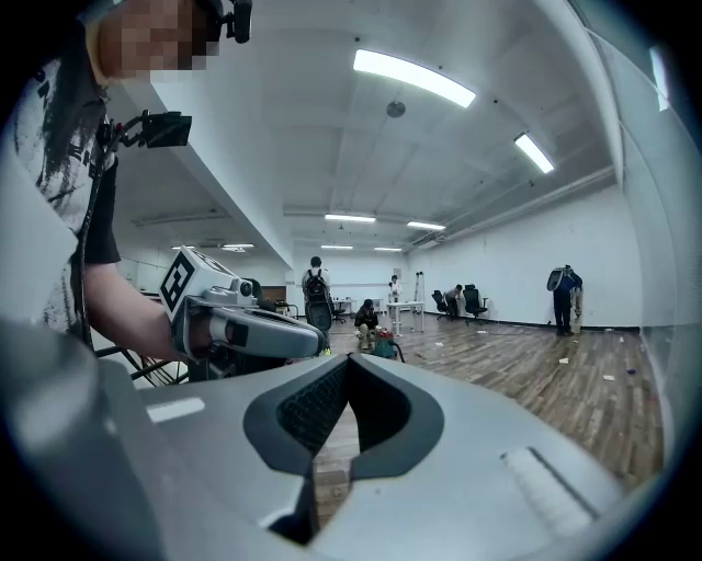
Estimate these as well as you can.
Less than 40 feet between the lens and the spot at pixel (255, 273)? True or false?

True

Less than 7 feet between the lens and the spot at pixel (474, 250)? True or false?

False

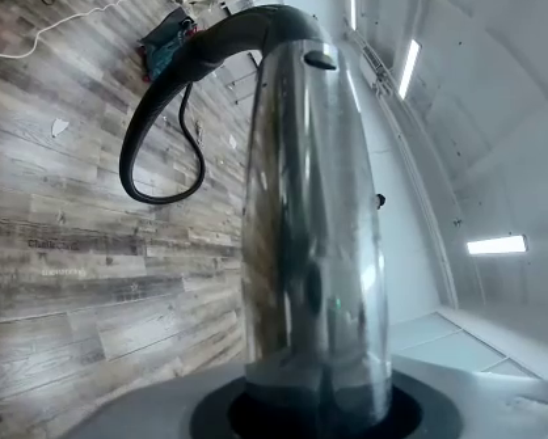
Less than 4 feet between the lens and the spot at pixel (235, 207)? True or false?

False

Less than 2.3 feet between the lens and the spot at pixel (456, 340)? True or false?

False

